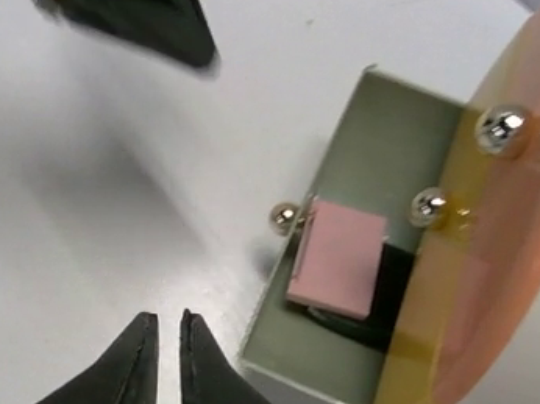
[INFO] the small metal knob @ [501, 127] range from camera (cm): 24.1
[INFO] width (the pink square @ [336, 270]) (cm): 5.2
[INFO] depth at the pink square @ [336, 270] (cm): 38.6
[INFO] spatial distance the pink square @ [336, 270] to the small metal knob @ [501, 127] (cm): 16.0
